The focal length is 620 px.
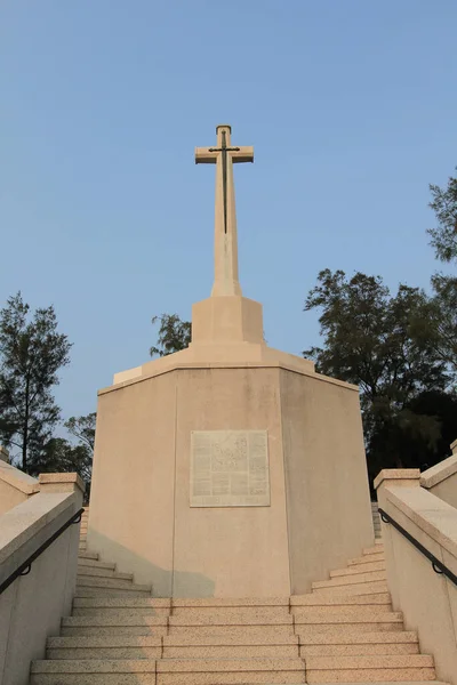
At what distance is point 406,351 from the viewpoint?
95.8 ft

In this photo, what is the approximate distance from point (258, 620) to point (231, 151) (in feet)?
31.3

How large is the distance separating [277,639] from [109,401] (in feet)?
19.5

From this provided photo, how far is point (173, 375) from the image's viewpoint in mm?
9984

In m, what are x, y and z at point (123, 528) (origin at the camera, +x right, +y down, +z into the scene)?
(-1.60, 2.84, 9.50)

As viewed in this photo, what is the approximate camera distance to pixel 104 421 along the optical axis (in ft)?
34.9

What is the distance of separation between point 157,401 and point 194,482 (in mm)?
1579

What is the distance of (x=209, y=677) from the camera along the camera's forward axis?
5.01 meters

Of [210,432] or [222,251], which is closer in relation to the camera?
[210,432]

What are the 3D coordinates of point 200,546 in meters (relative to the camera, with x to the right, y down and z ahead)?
(-0.40, 2.91, 8.86)

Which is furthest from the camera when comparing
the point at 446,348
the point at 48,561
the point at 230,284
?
the point at 446,348

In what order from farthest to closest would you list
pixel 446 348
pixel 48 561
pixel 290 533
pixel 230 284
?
pixel 446 348
pixel 230 284
pixel 290 533
pixel 48 561

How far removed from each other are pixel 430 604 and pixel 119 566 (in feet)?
17.6

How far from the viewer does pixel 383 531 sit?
679cm

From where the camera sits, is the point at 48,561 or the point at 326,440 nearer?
the point at 48,561

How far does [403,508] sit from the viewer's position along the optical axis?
5.88 metres

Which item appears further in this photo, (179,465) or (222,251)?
(222,251)

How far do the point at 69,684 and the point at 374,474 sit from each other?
24.1m

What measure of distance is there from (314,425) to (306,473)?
2.81 ft

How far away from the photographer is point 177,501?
9086 mm

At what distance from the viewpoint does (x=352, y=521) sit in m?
9.84

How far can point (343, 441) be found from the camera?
10.4 metres

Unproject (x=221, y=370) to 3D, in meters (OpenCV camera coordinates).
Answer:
(-0.12, 0.45, 9.96)
